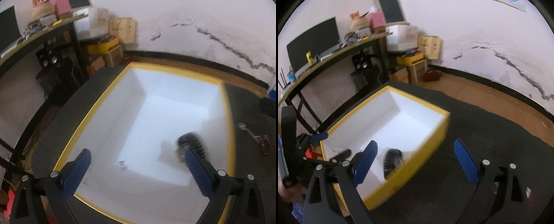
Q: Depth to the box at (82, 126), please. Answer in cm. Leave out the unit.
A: 17.9
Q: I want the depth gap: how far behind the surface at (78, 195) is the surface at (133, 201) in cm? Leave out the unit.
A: 6.6
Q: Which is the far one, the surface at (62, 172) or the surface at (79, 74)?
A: surface at (79, 74)
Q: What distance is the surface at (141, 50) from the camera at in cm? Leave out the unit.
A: 149.4
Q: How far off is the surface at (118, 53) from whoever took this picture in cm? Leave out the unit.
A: 125.8
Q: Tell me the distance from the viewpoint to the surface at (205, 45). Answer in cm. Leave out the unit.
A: 114.8
